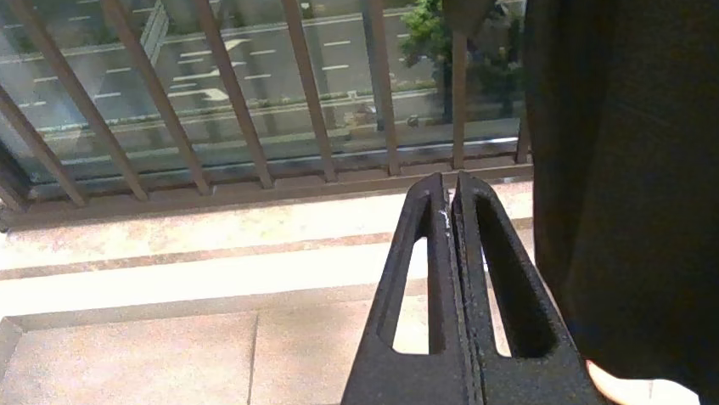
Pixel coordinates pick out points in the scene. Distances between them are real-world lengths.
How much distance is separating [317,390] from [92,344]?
567 millimetres

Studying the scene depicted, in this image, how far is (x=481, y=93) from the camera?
1023 mm

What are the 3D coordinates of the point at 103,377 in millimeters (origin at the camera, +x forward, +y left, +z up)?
(1303, 579, -398)

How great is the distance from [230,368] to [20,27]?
77.8 centimetres

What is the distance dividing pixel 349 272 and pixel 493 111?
481mm

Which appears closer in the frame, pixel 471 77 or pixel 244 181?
pixel 471 77

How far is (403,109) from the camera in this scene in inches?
41.05

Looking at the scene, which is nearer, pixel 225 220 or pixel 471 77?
pixel 471 77

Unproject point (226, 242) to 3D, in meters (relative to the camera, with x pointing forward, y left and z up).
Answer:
(1.147, 0.265, -0.080)

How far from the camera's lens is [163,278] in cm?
125.6

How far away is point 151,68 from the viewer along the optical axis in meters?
0.97

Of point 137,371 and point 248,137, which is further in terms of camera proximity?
point 137,371

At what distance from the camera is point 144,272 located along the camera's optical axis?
1236 millimetres

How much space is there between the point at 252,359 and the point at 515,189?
697 mm

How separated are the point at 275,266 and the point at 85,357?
524 millimetres

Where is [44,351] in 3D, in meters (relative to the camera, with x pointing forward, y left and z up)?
(1.367, 0.742, -0.353)

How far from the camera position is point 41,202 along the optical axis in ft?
3.98

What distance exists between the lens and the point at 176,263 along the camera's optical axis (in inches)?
47.50

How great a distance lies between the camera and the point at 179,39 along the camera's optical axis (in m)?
0.93

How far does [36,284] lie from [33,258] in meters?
0.11

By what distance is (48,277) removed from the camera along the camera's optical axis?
1.20m
